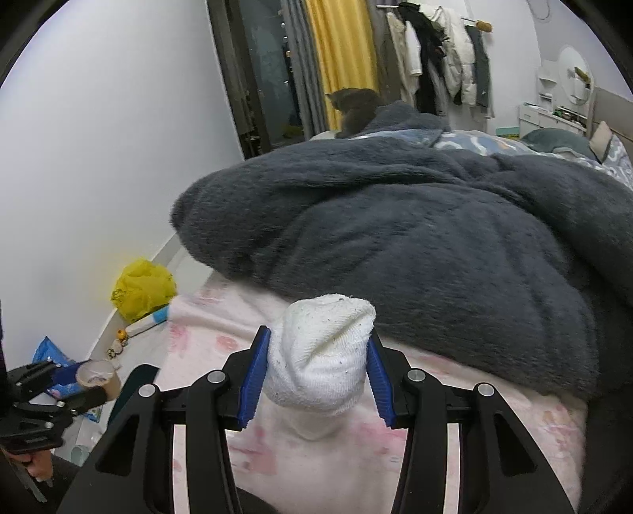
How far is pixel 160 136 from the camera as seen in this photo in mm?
1085

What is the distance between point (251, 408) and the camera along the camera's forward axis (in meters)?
0.072

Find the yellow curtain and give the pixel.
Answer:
(340, 51)

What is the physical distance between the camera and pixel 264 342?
0.342 ft

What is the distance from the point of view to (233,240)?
24.4cm

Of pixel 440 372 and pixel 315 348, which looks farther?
pixel 440 372

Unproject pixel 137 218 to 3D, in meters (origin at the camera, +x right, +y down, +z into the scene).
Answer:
(-0.931, -0.252, 1.001)

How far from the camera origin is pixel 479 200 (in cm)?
20.9

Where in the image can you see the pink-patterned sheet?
(527, 425)

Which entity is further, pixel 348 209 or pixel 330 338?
pixel 348 209

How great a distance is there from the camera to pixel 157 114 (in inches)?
39.85

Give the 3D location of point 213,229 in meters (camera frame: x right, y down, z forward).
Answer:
(-0.109, -0.040, 0.242)

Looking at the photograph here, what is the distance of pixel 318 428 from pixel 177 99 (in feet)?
6.068

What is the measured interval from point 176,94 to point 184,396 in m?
1.838

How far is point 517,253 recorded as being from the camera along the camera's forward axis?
0.519ft

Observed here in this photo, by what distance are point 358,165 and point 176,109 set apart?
1630mm

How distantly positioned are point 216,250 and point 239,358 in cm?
19.7

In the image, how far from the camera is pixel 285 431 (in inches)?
6.16

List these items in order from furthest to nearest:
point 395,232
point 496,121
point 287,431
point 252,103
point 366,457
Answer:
point 252,103 > point 496,121 > point 395,232 > point 287,431 > point 366,457
